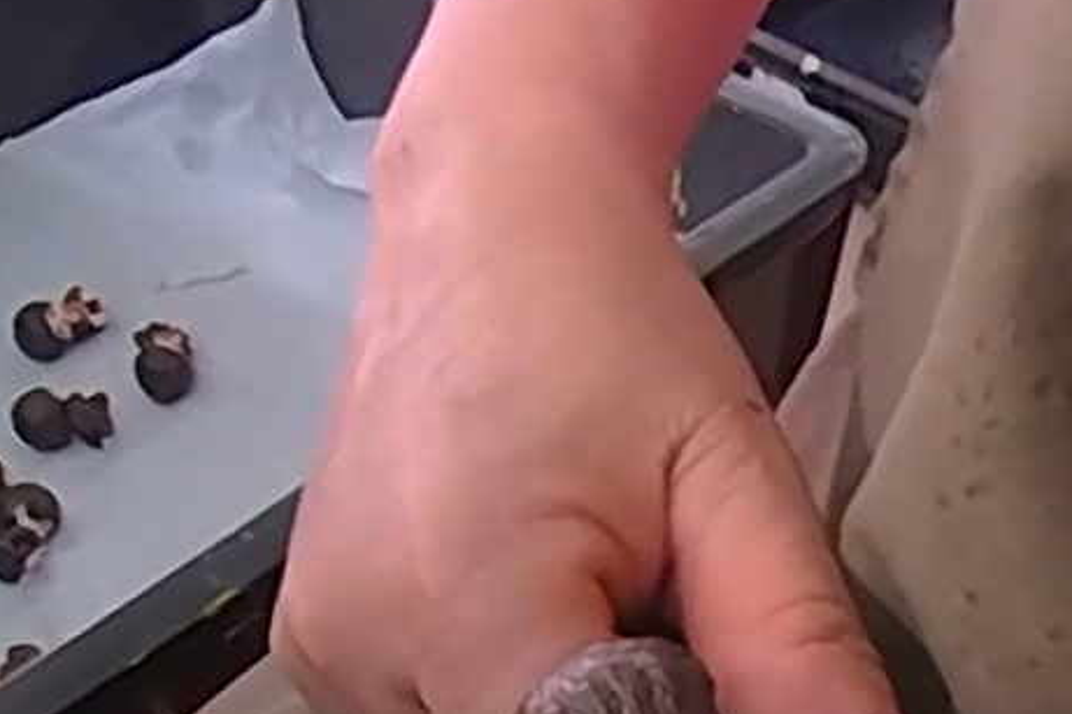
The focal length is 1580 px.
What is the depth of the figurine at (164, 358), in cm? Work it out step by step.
Edges: (164, 322), (164, 405)
Physical size ≈ 3.6 cm
Size in the image = 405 - 322 = 83 px
Distance = focal length × physical size / size in the image = 1580 × 3.6 / 83 = 68.5 cm
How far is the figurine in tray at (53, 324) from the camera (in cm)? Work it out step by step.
Edges: (14, 341), (103, 309)
Physical size ≈ 4.2 cm
Size in the image = √((103 - 14)² + (341 - 309)²) = 95 px
Distance = focal length × physical size / size in the image = 1580 × 4.2 / 95 = 69.9 cm
